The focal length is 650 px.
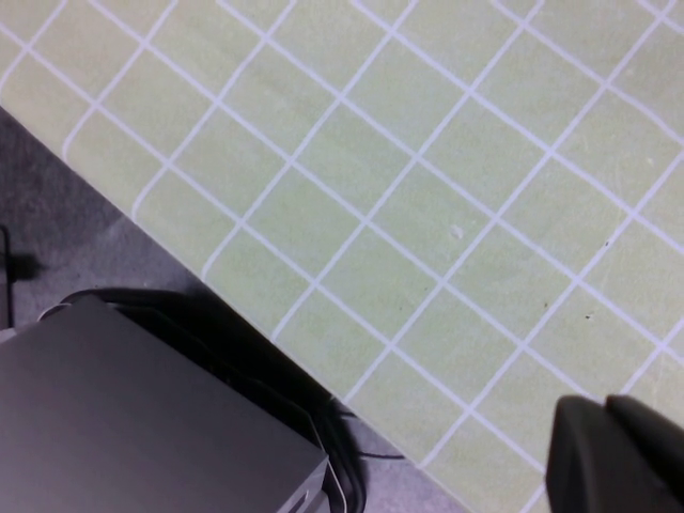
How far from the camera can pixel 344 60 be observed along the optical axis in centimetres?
32.2

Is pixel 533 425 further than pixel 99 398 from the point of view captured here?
No

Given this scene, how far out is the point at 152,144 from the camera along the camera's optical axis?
32.9 cm

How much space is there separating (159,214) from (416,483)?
87.4 centimetres

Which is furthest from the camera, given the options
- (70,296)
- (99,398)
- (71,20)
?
(70,296)

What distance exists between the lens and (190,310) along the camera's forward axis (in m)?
1.075

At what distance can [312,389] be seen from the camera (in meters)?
1.058

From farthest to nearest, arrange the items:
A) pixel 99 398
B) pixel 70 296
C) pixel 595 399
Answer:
pixel 70 296
pixel 99 398
pixel 595 399

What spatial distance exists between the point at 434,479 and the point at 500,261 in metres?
0.111

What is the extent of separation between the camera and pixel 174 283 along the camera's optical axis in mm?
1112

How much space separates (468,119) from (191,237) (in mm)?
149

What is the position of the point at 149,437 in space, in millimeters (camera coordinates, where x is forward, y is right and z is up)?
(759, -222, -194)

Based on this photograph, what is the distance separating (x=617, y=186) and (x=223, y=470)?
0.606 m

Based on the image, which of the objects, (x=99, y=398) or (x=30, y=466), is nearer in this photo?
(x=30, y=466)

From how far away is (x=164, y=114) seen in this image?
0.329m

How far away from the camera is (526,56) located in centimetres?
31.6

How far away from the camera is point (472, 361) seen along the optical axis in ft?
1.033

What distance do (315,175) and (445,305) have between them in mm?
90

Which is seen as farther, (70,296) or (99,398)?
(70,296)

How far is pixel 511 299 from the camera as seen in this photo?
314mm

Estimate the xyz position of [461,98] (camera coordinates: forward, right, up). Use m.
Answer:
(0.318, 0.059, 0.084)

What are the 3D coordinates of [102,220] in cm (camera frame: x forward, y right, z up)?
(112.5, -41.0, 8.7)

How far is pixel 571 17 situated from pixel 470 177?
3.54 inches
